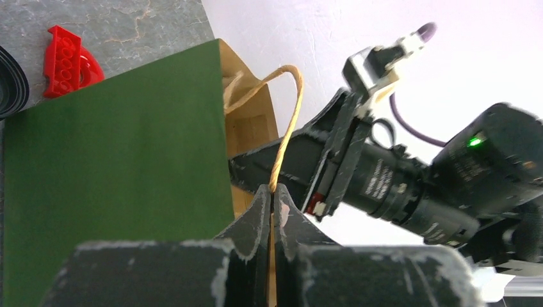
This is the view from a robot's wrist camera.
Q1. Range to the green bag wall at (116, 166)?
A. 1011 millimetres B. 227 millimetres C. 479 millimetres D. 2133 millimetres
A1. B.

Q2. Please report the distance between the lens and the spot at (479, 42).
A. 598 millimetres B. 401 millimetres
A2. A.

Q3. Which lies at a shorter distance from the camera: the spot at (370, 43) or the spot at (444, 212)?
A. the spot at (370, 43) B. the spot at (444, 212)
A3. B.

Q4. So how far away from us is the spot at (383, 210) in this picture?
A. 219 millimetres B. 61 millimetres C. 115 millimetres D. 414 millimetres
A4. A.

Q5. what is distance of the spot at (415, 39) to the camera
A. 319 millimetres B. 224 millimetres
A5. B.

